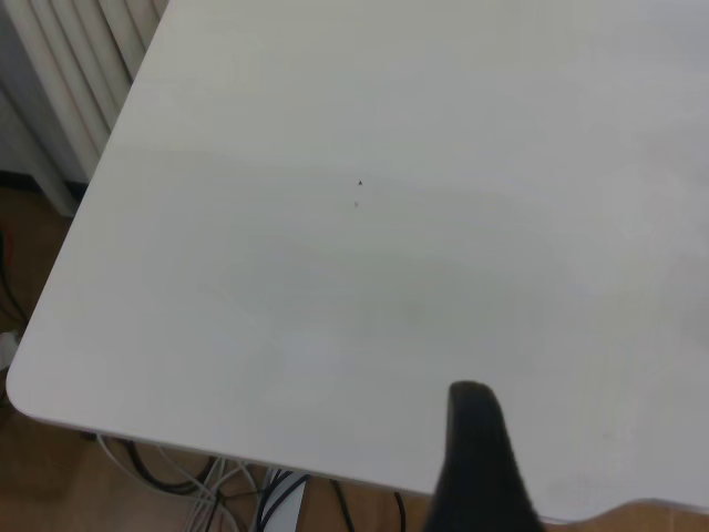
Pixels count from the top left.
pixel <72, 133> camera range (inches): 40
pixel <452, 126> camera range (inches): 24
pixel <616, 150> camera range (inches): 23
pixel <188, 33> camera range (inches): 26
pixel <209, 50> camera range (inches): 25
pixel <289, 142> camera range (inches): 23
